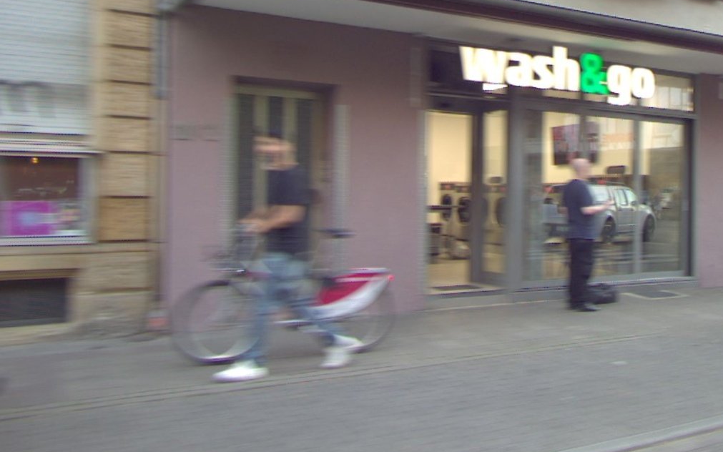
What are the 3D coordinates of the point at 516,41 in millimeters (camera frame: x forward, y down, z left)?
(8089, -2103, -1842)

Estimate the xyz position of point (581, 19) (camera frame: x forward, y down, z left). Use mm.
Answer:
(7329, -2154, -2387)

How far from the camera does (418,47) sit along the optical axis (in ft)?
25.4

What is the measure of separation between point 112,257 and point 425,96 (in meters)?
4.05

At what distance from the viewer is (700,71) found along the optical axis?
954 cm

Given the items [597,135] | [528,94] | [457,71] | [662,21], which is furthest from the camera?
[597,135]

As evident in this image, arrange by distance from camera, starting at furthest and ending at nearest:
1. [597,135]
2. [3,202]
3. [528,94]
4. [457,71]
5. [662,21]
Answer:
[597,135] > [662,21] > [528,94] > [457,71] > [3,202]

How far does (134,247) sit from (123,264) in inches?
7.1

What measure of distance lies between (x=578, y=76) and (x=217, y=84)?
163 inches

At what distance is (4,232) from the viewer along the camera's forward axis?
644 cm

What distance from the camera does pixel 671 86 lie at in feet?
32.3

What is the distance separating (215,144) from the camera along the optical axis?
6.93m

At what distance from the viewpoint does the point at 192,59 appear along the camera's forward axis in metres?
6.78

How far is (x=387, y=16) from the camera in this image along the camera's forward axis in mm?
7152

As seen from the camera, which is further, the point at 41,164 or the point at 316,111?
the point at 316,111

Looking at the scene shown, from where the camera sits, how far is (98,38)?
662 centimetres

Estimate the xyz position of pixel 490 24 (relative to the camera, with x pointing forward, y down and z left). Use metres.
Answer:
(7.35, -2.08, -1.39)

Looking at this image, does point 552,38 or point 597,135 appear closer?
point 552,38

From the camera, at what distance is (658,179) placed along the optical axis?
10111 mm

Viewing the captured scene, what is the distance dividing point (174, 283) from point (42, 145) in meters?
1.63

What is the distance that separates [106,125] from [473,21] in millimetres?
3716

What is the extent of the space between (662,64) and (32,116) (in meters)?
7.64

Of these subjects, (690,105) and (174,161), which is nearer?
(174,161)
